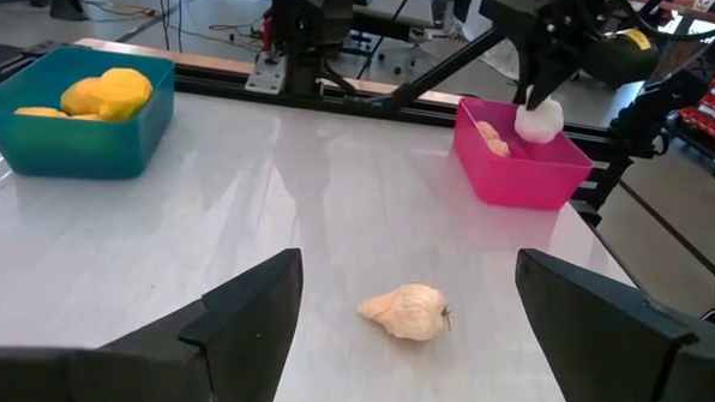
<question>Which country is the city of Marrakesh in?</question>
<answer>Marrakesh is in Morocco.</answer>
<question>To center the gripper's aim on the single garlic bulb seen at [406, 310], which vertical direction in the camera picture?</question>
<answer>down</answer>
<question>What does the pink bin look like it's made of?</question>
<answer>It looks like it's made of plastic.</answer>
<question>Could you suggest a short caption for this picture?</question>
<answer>Two robot grippers at work sorting bulb-like objects on a pale tabletop.</answer>
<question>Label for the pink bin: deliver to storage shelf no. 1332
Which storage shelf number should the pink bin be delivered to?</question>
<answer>It should go to storage shelf no. 1332.</answer>
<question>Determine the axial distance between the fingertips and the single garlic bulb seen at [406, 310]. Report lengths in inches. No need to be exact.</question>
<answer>about 6 inches</answer>
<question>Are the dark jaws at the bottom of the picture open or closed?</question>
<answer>The jaws are open, with a wide gap between them.</answer>
